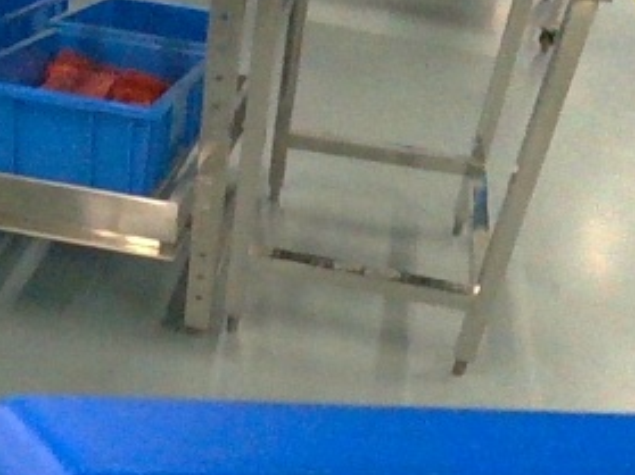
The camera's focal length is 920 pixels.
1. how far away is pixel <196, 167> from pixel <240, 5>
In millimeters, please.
317 mm
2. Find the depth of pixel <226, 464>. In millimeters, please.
76 mm
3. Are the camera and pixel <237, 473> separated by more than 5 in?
Nope
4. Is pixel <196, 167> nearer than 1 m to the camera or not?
Nope
